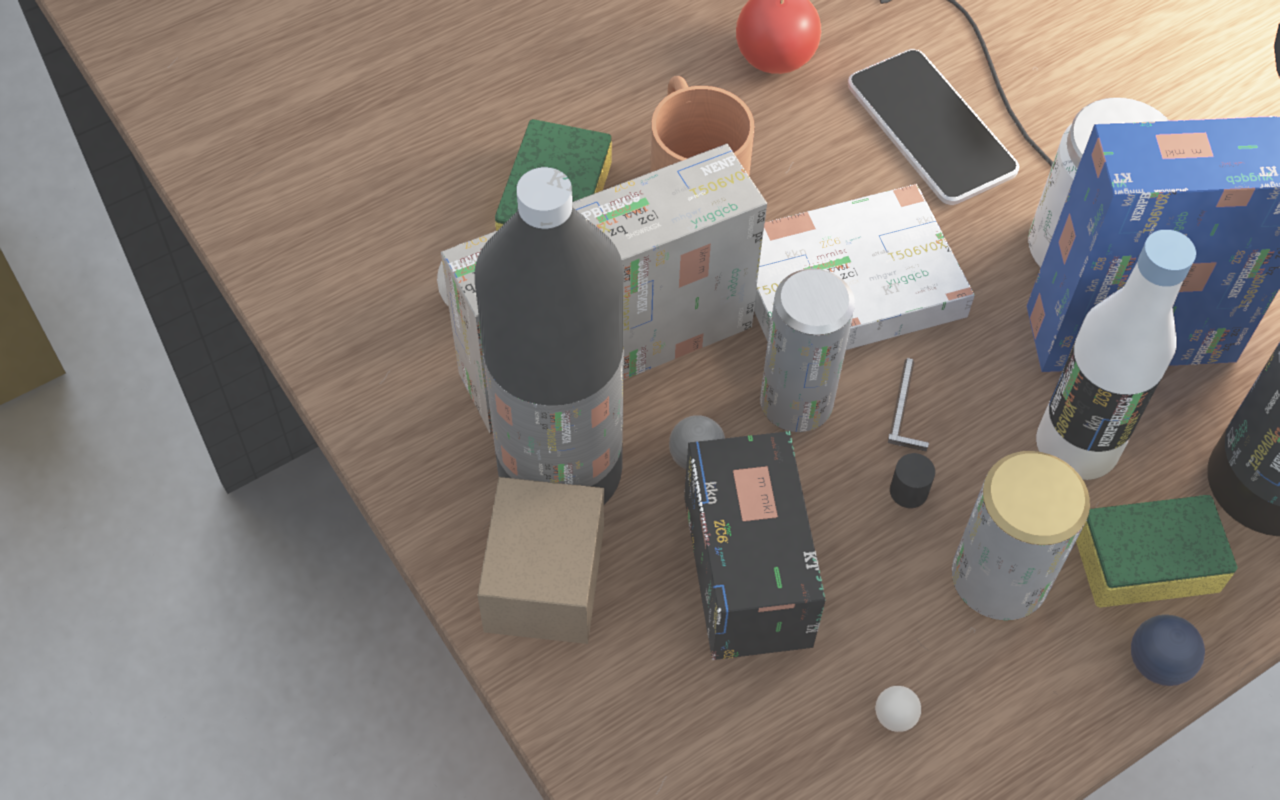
what is distance between the hex key seen at (x=901, y=411) and the box seen at (x=542, y=560)
Measure in centimetres. Answer in a sentence.
Answer: The distance from the hex key seen at (x=901, y=411) to the box seen at (x=542, y=560) is 29.6 centimetres.
Estimate the camera's range to the bottle seen at (x=1117, y=361). Measure in centimetres. Answer in a sentence.
Answer: The depth of the bottle seen at (x=1117, y=361) is 105.3 centimetres.
Less than 80 centimetres from the camera: is that where the box seen at (x=542, y=560) is?
Answer: No
Looking at this photo, would you say the surface at (x=593, y=717) is nearer to the camera than the surface at (x=196, y=747)?
Answer: Yes
